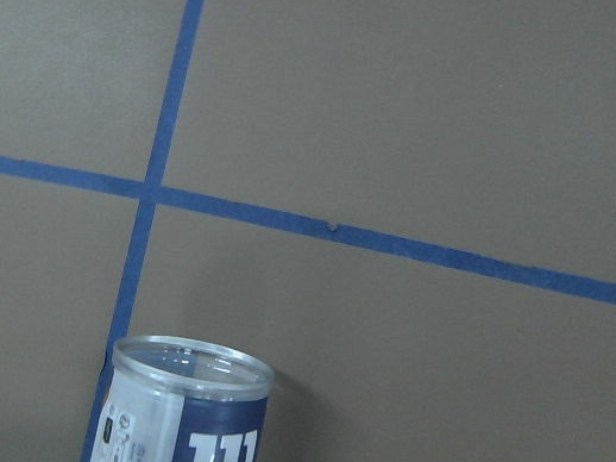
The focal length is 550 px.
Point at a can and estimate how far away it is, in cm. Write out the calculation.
Location: (181, 419)
Endpoints: (103, 405), (259, 439)
Span in pixels = sqrt((259 - 103)^2 + (439 - 405)^2) = 160 px
Real span: about 6.9 cm
Depth = focal length * real span / span in pixels = 550 * 6.9 / 160 = 23.7 cm
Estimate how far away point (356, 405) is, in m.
0.284
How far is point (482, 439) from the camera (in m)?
0.274
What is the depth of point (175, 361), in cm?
28.0
